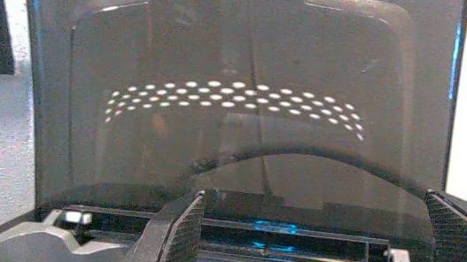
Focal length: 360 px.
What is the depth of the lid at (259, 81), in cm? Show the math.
Physical size ≈ 42.8 cm
Opposite edges: (33, 56), (454, 104)
Apparent size = √((454 - 33)² + (104 - 56)²) = 424 px
Depth = focal length · physical size / apparent size = 360 · 42.8 / 424 = 36.3 cm
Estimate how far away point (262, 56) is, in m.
0.35
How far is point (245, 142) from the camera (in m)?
0.37
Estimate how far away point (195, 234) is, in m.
0.10
